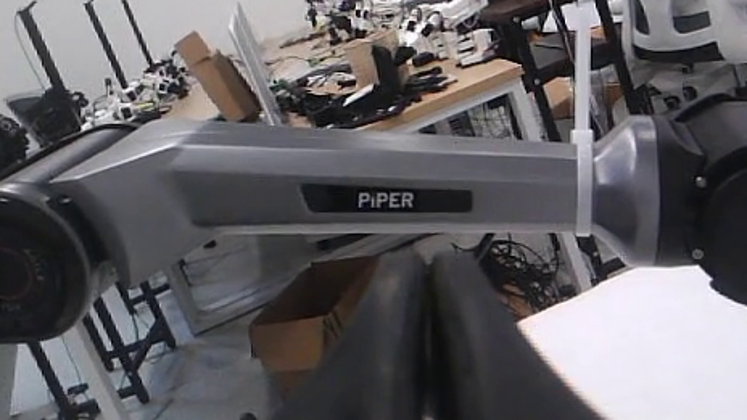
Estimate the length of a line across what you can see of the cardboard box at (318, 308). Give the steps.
True span ~ 42.8 cm
Opposite edges: (263, 364), (370, 257)
Apparent span = sqrt((370 - 263)**2 + (364 - 257)**2) = 151 px
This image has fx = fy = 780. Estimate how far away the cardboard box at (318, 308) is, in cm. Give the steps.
Distance from the camera = focal length * true span / apparent span = 780 * 42.8 / 151 = 221.1 cm
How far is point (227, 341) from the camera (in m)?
2.801
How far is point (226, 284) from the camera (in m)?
3.298
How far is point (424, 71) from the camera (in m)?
2.083
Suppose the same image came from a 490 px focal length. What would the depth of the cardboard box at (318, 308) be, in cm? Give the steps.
Distance from the camera = focal length * true span / apparent span = 490 * 42.8 / 151 = 138.9 cm
